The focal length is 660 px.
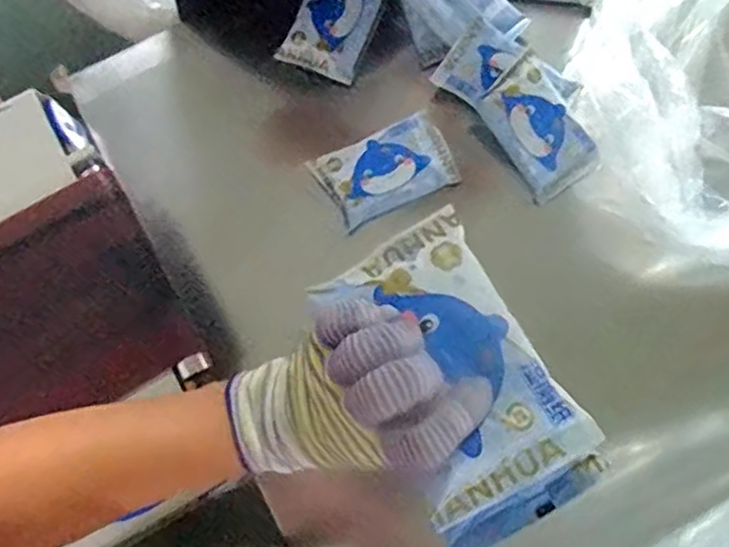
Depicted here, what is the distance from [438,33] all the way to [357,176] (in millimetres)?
181

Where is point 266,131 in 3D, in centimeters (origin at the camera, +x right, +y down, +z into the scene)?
(-11.4, -17.2, 79.7)

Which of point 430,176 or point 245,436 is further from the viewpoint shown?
point 430,176

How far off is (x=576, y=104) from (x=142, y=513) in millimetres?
573

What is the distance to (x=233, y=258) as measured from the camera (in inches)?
33.14

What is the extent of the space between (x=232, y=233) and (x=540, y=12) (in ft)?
1.485

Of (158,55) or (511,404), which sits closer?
(511,404)

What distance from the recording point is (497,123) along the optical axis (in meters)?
0.655

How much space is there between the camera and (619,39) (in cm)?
65.6

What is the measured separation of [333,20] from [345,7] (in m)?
0.020

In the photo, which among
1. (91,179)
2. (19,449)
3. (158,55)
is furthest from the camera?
(158,55)

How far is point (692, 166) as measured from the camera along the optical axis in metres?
0.580

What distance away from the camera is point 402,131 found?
2.236ft

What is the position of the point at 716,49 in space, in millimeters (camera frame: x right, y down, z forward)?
(373, -237, 660)

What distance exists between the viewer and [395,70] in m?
0.922

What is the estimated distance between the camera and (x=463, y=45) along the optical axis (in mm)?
682

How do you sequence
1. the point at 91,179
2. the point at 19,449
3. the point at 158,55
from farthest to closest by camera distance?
the point at 158,55, the point at 91,179, the point at 19,449

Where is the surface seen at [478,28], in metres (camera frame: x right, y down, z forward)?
(0.122, -0.260, 0.680)

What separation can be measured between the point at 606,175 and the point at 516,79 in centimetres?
13.4

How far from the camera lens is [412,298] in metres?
0.330

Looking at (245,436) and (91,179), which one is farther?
(91,179)

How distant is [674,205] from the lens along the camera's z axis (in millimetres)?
581

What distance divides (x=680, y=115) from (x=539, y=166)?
0.158m
